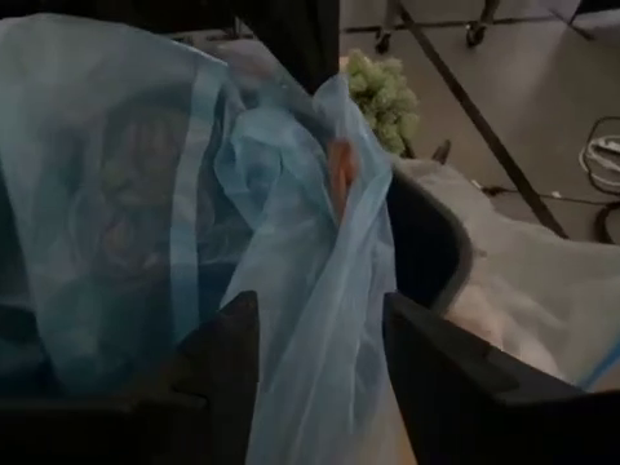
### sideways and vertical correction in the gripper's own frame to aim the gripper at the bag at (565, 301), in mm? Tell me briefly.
Move the gripper 253 mm right and 138 mm down.

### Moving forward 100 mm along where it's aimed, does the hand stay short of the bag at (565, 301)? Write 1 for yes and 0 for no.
1

